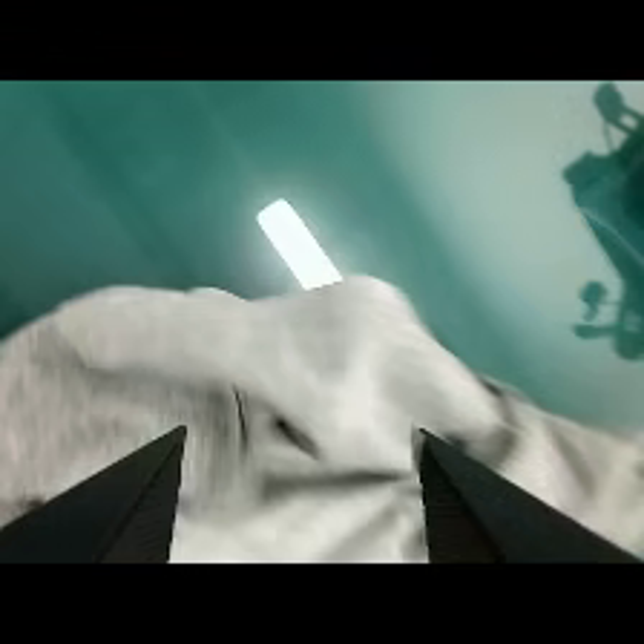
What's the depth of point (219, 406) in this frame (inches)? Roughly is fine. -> 11 inches
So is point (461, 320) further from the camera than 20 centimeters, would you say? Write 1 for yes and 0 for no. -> 1
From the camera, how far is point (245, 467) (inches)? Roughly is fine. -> 11 inches
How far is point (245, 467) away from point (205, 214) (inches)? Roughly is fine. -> 4 inches
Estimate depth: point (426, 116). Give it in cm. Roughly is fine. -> 40 centimeters
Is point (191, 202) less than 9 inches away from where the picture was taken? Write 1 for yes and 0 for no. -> 0
